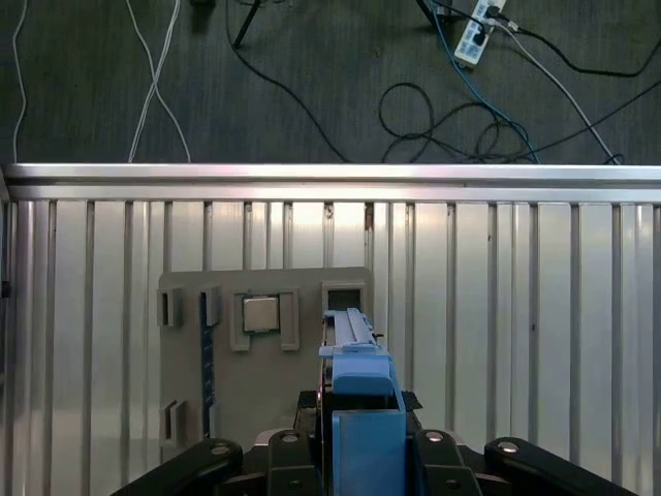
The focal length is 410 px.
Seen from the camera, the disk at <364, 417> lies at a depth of 12 cm.
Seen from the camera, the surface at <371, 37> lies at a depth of 125 cm.
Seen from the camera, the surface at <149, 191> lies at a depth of 41 cm.
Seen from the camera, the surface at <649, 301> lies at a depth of 39 cm.
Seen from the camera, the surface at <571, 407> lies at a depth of 39 cm.
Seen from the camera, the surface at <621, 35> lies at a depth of 124 cm.
